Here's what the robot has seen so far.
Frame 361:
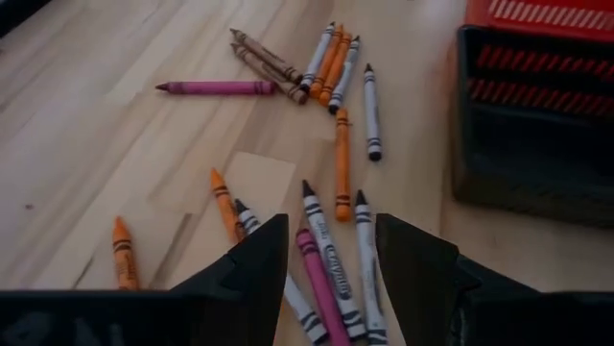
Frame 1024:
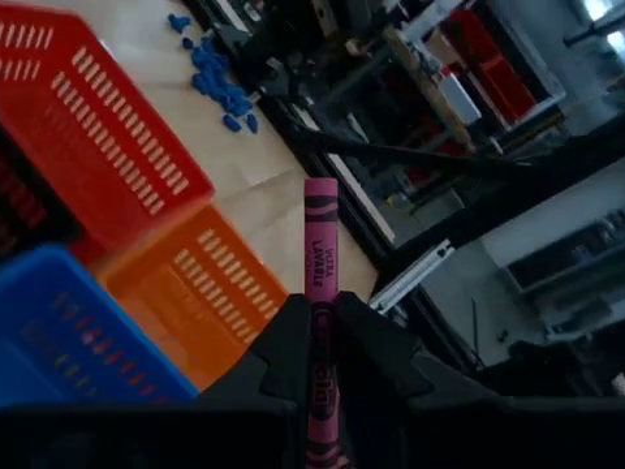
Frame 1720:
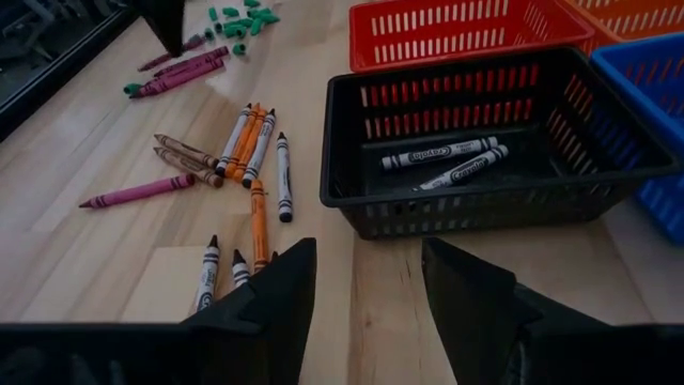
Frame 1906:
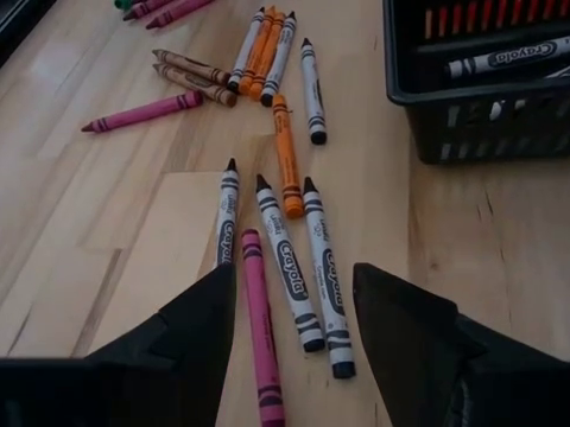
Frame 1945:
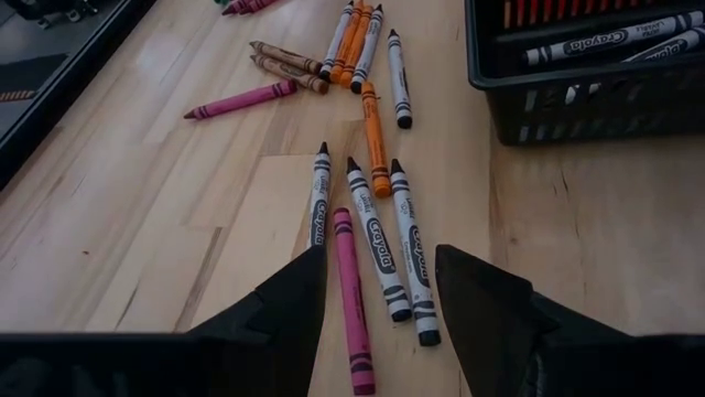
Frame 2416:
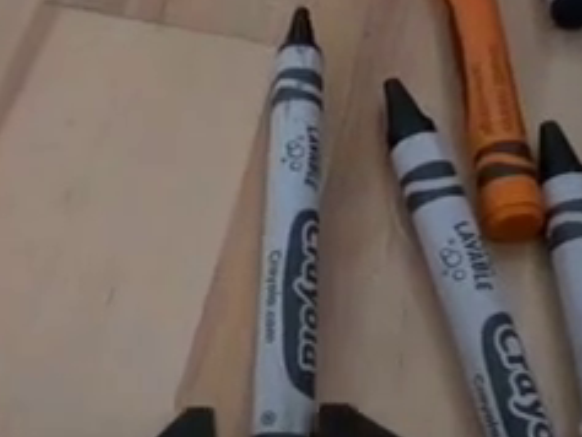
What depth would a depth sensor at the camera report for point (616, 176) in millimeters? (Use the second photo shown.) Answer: 3838 mm.
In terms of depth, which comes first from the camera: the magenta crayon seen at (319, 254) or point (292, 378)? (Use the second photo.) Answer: Point (292, 378).
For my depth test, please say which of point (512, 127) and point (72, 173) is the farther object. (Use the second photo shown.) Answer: Point (512, 127).
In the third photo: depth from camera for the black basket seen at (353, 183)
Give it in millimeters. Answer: 217 mm.
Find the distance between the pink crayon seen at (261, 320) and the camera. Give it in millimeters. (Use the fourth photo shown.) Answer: 155 mm.
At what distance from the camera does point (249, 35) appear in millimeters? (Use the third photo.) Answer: 444 mm.
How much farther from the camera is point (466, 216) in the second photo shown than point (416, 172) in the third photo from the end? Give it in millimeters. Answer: 387 mm.
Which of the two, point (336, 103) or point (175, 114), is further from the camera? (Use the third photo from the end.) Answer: Point (175, 114).
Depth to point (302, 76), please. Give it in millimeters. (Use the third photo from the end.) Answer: 233 mm.
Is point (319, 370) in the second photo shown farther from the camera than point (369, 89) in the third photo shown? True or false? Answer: False.
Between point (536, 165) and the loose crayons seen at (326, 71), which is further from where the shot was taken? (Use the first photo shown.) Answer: The loose crayons seen at (326, 71).
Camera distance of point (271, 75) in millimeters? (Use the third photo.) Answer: 363 mm.
